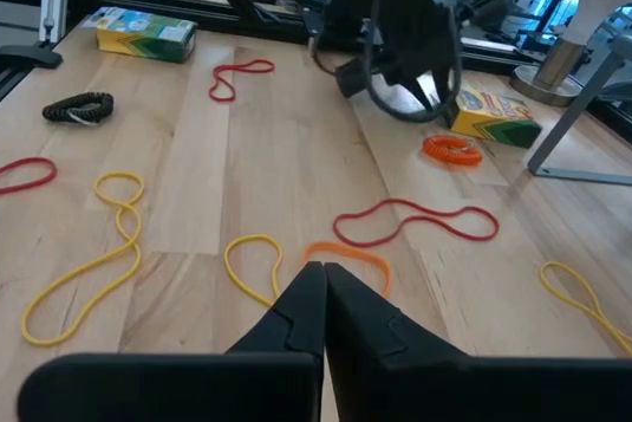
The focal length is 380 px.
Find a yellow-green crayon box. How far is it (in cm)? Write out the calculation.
Location: (488, 116)
Edge pixels: (451, 108), (541, 128)
Size in pixels = √((541 - 451)² + (128 - 108)²) = 92 px
True size ≈ 10.2 cm
Depth = focal length × true size / size in pixels = 380 × 10.2 / 92 = 42.1 cm
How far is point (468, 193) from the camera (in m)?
0.347
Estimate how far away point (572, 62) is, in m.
0.544
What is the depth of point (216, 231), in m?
0.261
